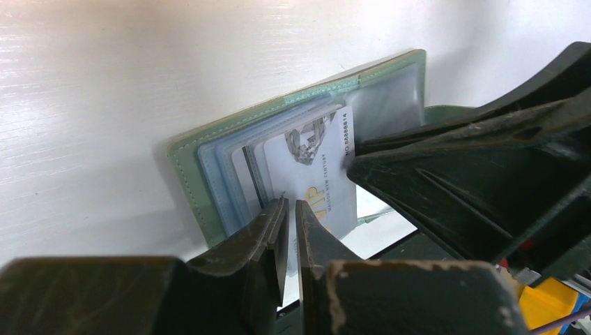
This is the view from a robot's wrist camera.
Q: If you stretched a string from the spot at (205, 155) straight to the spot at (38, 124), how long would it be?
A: 6 centimeters.
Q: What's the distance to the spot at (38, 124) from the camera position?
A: 10 centimeters.
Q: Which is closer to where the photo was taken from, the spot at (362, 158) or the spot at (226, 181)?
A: The spot at (226, 181).
